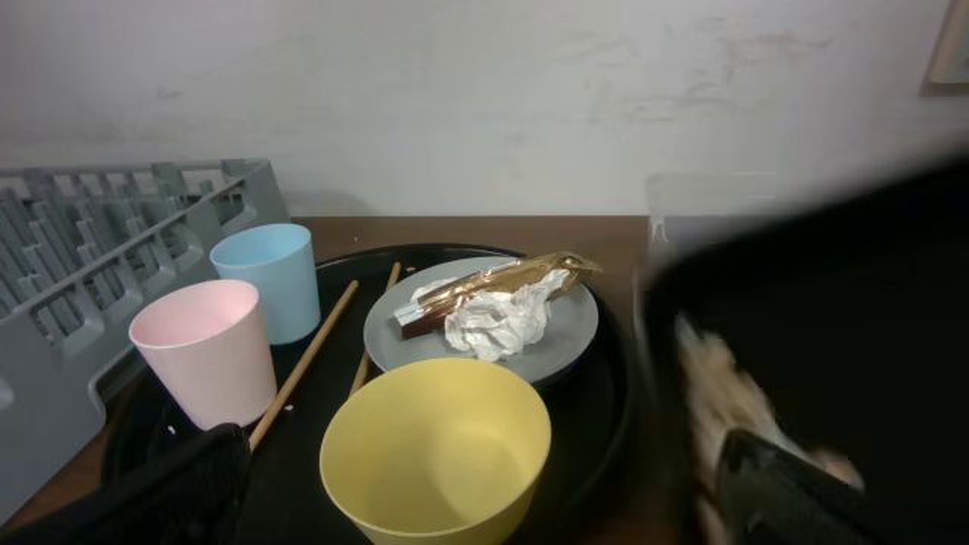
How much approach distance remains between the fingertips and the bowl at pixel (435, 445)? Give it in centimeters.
The bowl at pixel (435, 445): 16 centimeters.
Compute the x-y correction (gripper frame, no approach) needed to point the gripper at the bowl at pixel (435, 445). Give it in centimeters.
It's 3 centimeters to the left and 15 centimeters down in the gripper's frame.
